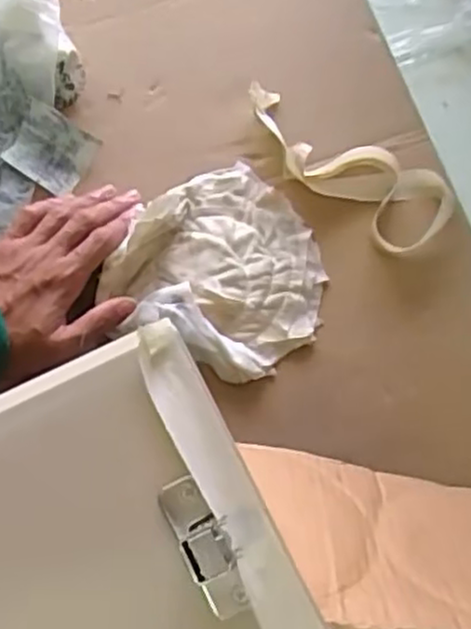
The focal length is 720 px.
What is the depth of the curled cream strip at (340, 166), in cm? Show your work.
Edges: (254, 114), (453, 213)
Actual span ≈ 17.8 cm
Span in pixels = √((453 - 254)² + (213 - 114)²) = 222 px
Distance = focal length × actual span / span in pixels = 720 × 17.8 / 222 = 57.7 cm
